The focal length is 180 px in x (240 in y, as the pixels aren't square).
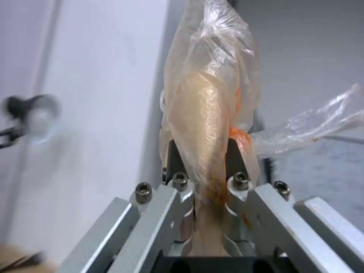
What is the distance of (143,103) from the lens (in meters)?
0.674

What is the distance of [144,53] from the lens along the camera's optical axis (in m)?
0.687

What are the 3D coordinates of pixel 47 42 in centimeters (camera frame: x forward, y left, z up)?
(82.9, 62.2, 32.4)

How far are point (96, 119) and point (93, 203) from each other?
0.824 ft

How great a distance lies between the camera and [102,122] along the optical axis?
2.375 feet

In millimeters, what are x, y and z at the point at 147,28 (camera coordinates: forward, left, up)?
(689, 130, 308)

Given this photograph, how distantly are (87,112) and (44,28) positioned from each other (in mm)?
394

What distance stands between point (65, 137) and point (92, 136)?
0.464 ft

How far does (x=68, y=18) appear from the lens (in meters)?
0.814

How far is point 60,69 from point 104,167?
0.410 metres

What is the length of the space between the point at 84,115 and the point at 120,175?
0.257 meters

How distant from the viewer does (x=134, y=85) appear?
2.268 feet

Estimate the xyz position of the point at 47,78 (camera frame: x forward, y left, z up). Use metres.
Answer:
(0.822, 0.615, 0.199)

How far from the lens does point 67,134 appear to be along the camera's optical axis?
774mm

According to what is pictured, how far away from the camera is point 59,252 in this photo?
653 mm

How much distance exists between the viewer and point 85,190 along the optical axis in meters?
0.725

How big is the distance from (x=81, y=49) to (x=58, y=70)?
0.134 meters

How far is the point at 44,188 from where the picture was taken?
789mm
